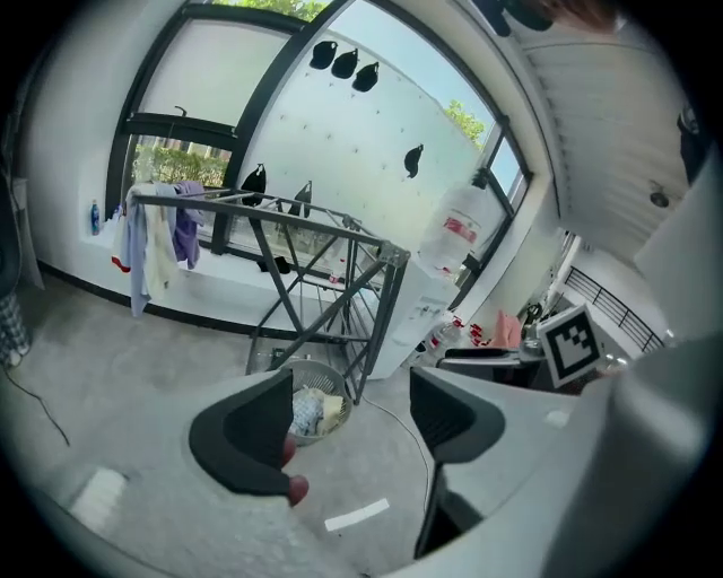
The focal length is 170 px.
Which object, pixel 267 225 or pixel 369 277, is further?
pixel 267 225

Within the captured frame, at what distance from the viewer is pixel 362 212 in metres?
1.166

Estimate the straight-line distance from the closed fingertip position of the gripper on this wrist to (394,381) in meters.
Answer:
1.312

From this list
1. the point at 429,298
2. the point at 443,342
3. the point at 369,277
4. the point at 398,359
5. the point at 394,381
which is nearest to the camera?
the point at 369,277

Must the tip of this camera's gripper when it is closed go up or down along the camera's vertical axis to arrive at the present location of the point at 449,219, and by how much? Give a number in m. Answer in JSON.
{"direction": "up", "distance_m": 0.383}

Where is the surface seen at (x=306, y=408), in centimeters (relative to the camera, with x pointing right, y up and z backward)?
(-21.7, -51.6, -63.0)

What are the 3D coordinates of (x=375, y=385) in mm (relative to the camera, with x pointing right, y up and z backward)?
(127, -680, -1093)

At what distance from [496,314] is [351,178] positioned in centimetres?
210.9

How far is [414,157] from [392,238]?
64.9 centimetres

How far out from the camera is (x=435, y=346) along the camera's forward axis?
1588mm

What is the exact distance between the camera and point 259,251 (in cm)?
105.4

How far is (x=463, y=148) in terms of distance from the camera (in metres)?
1.087

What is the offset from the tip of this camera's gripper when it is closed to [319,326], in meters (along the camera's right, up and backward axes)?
(-0.119, -0.060, -0.376)

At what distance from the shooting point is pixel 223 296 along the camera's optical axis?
0.778 metres

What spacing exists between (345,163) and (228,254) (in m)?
0.941

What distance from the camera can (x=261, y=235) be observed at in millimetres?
330

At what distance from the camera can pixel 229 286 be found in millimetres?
766

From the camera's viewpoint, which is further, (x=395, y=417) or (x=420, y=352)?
(x=420, y=352)

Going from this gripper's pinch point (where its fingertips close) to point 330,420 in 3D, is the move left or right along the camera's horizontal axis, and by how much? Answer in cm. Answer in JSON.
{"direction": "left", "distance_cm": 11.6}

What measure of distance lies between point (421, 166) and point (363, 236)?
46.39 inches

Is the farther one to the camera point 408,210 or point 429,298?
point 408,210

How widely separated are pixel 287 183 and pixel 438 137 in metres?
1.181

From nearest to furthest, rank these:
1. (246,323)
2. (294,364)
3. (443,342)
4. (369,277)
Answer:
(369,277) < (294,364) < (246,323) < (443,342)

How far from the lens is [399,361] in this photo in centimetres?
109.0

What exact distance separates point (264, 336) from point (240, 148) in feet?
3.661

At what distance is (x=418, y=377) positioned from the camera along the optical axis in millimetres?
79

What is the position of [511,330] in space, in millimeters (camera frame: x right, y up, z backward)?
(1477, -406, -1293)
